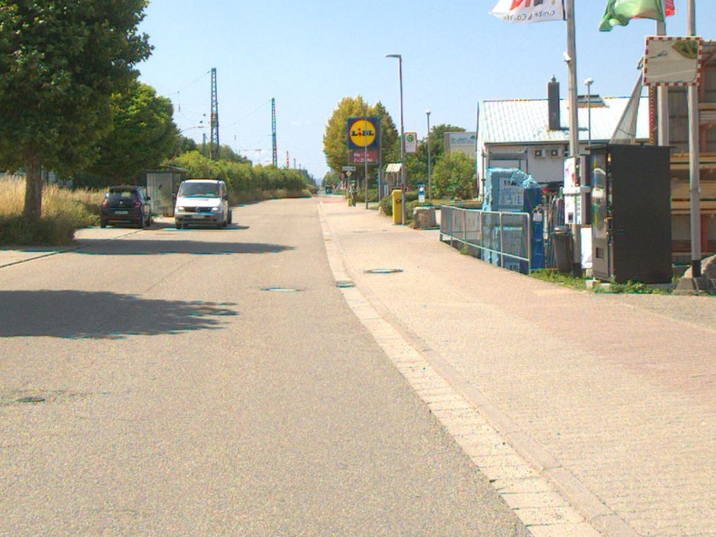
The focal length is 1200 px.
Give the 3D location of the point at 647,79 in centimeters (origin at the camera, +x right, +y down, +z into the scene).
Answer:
(413, -258, 1728)

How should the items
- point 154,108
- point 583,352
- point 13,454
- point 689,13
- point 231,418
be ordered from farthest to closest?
point 154,108 > point 689,13 > point 583,352 > point 231,418 > point 13,454

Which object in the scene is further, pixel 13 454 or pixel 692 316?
pixel 692 316

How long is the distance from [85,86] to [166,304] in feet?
54.2

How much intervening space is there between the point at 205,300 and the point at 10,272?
685 cm

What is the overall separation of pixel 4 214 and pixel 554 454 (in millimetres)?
31041

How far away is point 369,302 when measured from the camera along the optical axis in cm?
1741

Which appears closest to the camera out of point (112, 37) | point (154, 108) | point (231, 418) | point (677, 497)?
point (677, 497)

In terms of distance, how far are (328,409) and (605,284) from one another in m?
9.27

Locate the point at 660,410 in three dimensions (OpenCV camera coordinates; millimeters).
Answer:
(2043, 913, 8319)

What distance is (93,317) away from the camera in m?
15.1

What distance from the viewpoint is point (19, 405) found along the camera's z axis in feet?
29.0

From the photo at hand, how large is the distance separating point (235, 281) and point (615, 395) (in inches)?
508

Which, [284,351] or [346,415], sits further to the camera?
[284,351]

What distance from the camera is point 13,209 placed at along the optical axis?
37181mm

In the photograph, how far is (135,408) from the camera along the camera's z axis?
877 cm

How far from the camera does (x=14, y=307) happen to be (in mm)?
16335

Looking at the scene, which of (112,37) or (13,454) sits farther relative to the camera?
(112,37)

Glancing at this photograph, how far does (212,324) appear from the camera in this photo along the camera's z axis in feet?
47.4

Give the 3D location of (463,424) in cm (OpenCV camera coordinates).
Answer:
(72, 101, 830)

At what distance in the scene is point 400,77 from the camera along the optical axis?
4714cm

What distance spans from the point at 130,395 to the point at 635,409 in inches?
148

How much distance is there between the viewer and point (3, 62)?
30.3 m
